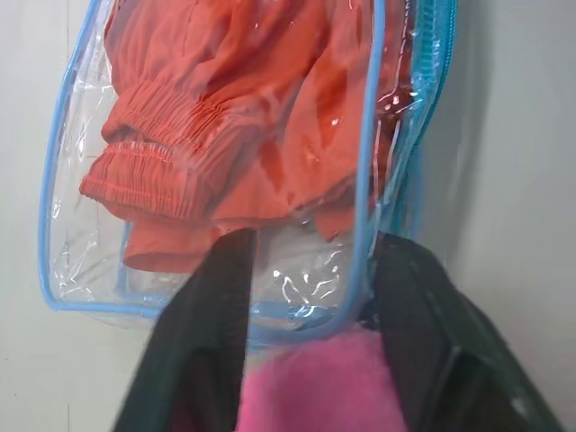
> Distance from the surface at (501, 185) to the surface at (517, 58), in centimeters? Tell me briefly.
Straight line: 4.7 cm.
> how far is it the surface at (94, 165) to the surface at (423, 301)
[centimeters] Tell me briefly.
About 15.1 cm apart.
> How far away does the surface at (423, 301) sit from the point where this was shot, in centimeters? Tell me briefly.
Somewhere near 6.8 cm.
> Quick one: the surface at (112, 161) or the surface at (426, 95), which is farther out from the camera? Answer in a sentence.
The farther one is the surface at (112, 161).
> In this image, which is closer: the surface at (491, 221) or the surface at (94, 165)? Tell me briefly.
The surface at (491, 221), by the look of it.
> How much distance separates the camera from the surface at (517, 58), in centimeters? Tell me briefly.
Roughly 12.5 cm from the viewpoint.
